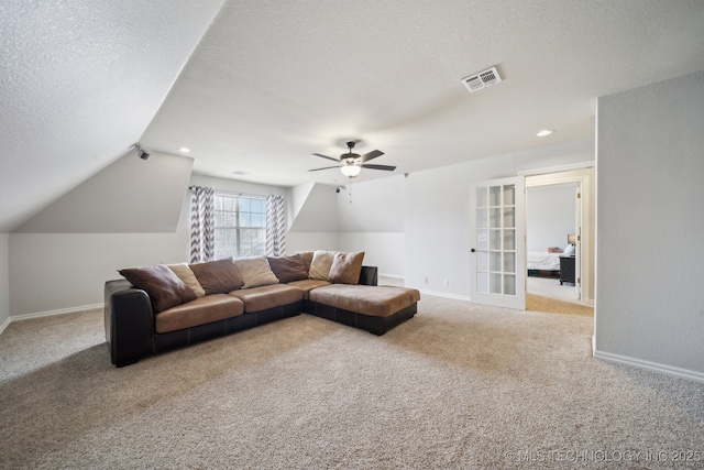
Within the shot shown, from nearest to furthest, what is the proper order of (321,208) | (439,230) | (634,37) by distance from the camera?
(634,37) < (439,230) < (321,208)

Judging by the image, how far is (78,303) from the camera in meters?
4.13

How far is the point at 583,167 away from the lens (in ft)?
11.9

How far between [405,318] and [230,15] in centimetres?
333

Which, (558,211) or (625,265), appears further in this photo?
(558,211)

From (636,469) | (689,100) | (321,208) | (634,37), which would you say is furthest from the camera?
(321,208)

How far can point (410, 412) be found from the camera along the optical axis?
1.73m

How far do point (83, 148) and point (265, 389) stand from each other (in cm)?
278

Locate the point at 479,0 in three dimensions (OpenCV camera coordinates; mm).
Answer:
(686, -1266, 1441)

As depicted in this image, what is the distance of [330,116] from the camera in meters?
2.75

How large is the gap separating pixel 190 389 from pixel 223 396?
315mm

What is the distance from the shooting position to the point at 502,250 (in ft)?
13.8

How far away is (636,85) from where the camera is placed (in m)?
2.25

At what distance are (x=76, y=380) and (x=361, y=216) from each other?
576 centimetres

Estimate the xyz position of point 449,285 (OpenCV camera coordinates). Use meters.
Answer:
(1.75, 0.91, 4.79)

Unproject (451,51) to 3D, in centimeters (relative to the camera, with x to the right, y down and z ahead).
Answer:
(68, -125, 182)

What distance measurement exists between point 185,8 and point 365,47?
1030 millimetres

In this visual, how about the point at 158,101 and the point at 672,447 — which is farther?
the point at 158,101

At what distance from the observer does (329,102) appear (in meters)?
2.49

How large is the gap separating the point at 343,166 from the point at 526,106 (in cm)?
202

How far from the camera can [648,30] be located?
5.46 ft

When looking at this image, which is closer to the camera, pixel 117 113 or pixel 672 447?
pixel 672 447

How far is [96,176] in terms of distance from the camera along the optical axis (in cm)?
378
